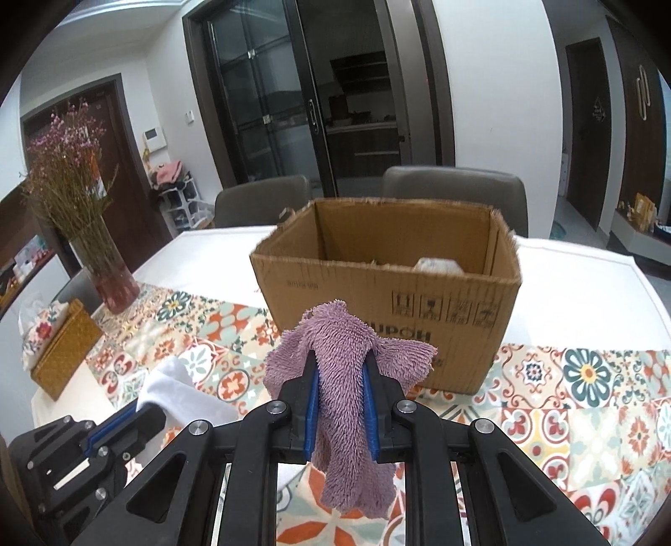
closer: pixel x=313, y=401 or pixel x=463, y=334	pixel x=313, y=401
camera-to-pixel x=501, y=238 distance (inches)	8
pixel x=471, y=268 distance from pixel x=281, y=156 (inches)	62
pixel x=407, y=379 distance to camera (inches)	5
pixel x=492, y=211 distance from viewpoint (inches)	9
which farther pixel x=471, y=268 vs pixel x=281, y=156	pixel x=281, y=156
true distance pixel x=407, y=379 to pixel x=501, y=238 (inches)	7
